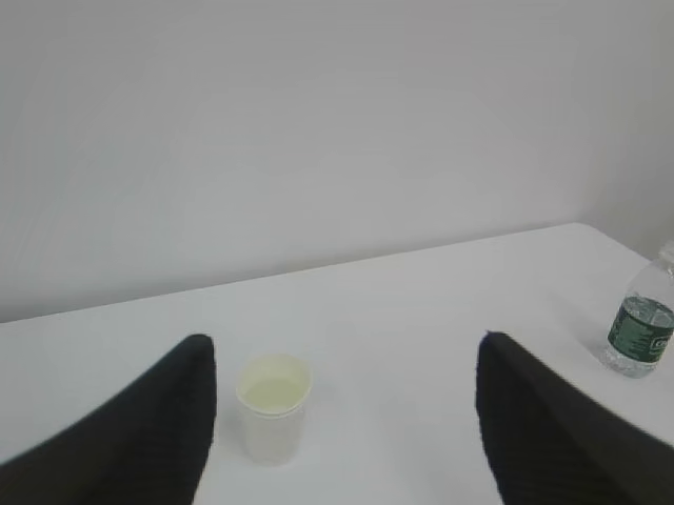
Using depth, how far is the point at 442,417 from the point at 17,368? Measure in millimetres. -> 470
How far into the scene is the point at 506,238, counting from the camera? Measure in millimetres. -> 898
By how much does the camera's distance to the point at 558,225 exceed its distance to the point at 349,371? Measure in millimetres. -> 348
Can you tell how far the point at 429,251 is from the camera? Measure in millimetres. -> 845
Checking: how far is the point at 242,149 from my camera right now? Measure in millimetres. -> 657
